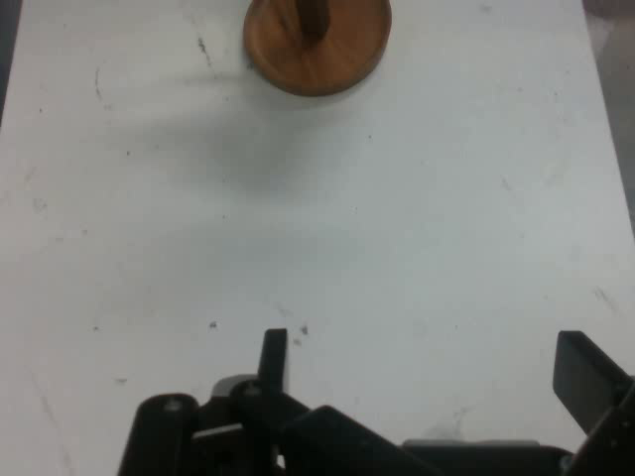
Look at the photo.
At what distance from the camera does the wooden mug stand near 317,50 appear? -> About 60 cm
Work out how far the spot at pixel 403,218 is from the camera's viewpoint. -> About 54 cm
Need depth of the spot at pixel 326,90 from the camera. -> About 59 cm
